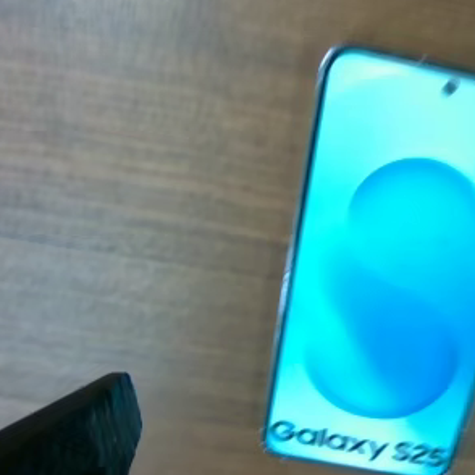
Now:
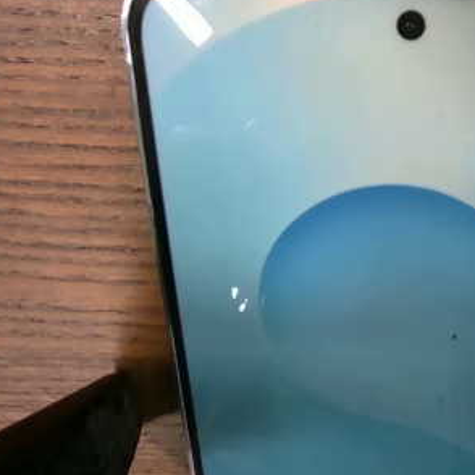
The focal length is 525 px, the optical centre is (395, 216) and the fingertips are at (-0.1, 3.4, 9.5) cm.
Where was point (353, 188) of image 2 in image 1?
[408, 160]
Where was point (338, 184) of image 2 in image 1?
[401, 158]
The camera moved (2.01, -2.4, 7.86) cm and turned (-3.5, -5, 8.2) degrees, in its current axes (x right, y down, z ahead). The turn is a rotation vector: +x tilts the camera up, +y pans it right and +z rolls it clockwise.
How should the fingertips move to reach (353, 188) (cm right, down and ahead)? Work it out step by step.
Match in image 1: (408, 160)
Lens distortion: small
Without the rotation = (408, 160) rotated by (3.5, 5, -8.2) degrees = (444, 122)
Shift in x = 444 - 353 = 91 px
Pixels from centre = 444 - 395 = 49 px
Depth = (focal length · move right - pixels from centre · move ahead) / shift = (525 · 2.01 - 49 · 7.86) / 91 = (1055.25 - 385.14) / 91 = 670.11 / 91 = 7.4 cm
Right of the camera = (x - centre x) · depth / focal length = (353 - 395) · 7.4 / 525 = -0.6 cm
Down from the camera = (y - centre y) · depth / focal length = (188 - 216) · 7.4 / 525 = -0.4 cm
Offset = (right, down, depth) - fingertips = (-0.6, -0.4, 7.4) - (-0.1, 3.4, 9.5) = (-0.5, -3.8, -2.1) cm
Between the fingers? no
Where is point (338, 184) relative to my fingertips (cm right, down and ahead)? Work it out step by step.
Match in image 1: (401, 158)
Lens distortion: small
Without the rotation = (401, 158) rotated by (3.5, 5, -8.2) degrees = (436, 121)
Shift in x = 436 - 338 = 98 px
Pixels from centre = 436 - 395 = 41 px
Depth = (focal length · move right - pixels from centre · move ahead) / shift = (525 · 2.01 - 41 · 7.86) / 98 = (1055.25 - 322.26) / 98 = 732.99 / 98 = 7.5 cm
Right of the camera = (x - centre x) · depth / focal length = (338 - 395) · 7.5 / 525 = -0.8 cm
Down from the camera = (y - centre y) · depth / focal length = (184 - 216) · 7.5 / 525 = -0.5 cm
Offset = (right, down, depth) - fingertips = (-0.8, -0.5, 7.5) - (-0.1, 3.4, 9.5) = (-0.7, -3.9, -2.0) cm
Between the fingers? no
